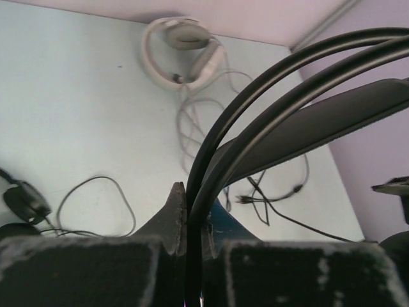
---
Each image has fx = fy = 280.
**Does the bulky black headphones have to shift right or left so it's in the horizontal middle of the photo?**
right

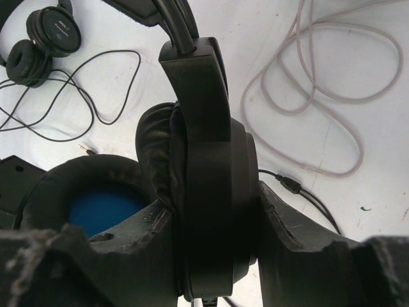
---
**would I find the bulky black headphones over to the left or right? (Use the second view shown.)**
left

